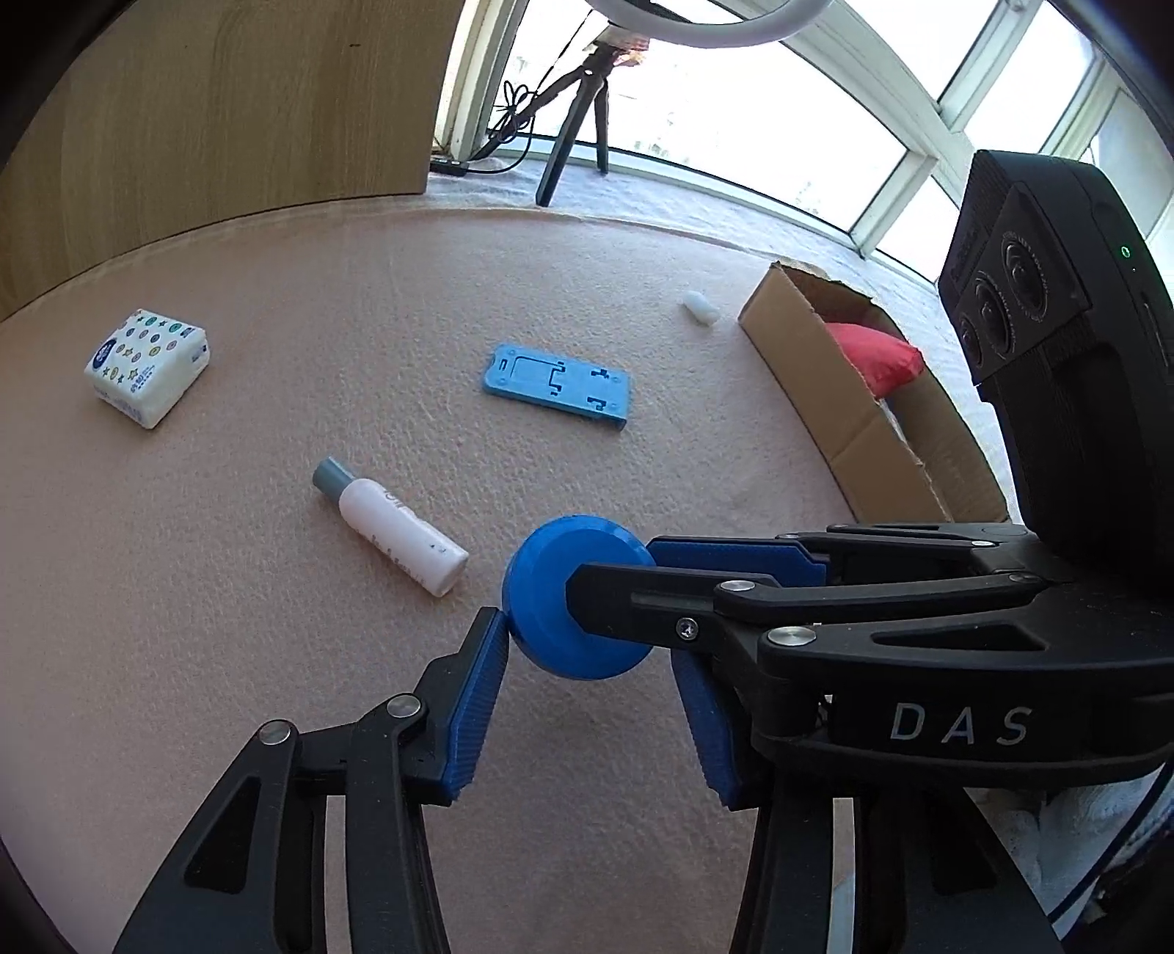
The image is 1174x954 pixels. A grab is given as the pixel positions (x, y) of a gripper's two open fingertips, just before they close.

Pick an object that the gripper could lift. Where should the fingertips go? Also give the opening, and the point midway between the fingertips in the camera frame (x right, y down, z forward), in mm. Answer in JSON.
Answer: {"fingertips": [[348, 567], [418, 495]], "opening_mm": 41, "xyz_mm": [-79, 11, 161]}

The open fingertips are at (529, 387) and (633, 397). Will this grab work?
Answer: No

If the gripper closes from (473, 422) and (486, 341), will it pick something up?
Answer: No

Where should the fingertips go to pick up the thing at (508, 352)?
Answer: [[579, 355], [588, 435]]

